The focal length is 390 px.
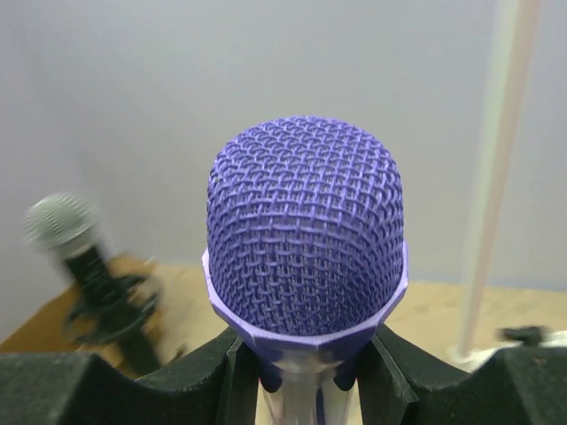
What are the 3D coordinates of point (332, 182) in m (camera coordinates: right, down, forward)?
(0.010, -0.006, 0.075)

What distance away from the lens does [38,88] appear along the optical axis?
79.3 centimetres

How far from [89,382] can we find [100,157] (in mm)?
914

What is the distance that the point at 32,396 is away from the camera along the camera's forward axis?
0.106ft

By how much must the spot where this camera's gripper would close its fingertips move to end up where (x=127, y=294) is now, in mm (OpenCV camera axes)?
(-170, 47, 262)

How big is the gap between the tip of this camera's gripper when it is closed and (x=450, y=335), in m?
0.606

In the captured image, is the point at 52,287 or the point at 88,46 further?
the point at 52,287

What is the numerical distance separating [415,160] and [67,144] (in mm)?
719

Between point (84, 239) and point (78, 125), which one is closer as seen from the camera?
point (84, 239)

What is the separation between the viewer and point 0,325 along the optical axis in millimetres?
738

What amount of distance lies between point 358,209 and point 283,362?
0.133ft

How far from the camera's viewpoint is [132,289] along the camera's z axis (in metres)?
0.419

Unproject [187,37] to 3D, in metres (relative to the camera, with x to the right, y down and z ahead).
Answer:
(-0.156, -0.287, 0.646)

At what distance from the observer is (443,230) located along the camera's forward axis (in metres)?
0.693

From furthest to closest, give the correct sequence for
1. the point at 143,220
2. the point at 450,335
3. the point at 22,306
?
the point at 143,220, the point at 22,306, the point at 450,335

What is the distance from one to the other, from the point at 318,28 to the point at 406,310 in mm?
514

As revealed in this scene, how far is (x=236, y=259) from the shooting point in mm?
79

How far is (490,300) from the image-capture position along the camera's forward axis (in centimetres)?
69.1

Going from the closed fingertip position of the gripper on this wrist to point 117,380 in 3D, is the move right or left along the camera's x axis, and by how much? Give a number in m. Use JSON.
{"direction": "left", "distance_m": 0.027}

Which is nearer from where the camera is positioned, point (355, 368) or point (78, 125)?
point (355, 368)

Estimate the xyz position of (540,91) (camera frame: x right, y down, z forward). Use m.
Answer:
(0.364, -0.171, 0.514)

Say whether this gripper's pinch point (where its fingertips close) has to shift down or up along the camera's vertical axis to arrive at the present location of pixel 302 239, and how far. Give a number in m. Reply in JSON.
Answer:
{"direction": "up", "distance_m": 0.033}

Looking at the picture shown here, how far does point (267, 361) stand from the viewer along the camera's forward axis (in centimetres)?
9.5

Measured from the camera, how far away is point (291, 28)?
585 millimetres

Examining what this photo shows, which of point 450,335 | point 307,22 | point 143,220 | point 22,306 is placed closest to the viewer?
point 307,22

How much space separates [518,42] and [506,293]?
55.4cm

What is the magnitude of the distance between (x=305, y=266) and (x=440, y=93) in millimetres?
575
